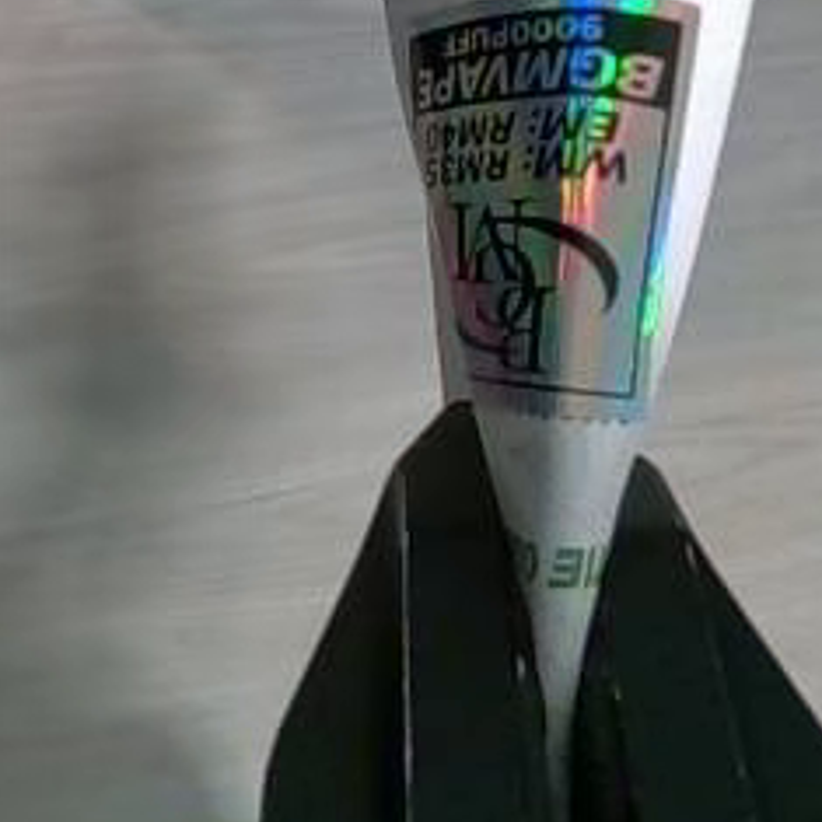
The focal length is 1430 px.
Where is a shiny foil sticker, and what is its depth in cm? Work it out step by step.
Position in the image: (543, 96)
Edges: (426, 183), (665, 211)
Size in the image = √((665 − 426)² + (211 − 183)²) = 241 px
Actual size ≈ 1.3 cm
Depth = focal length × actual size / size in the image = 1430 × 1.3 / 241 = 7.7 cm
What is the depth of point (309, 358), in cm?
72.6
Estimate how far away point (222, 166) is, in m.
0.753
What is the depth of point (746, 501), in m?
0.709
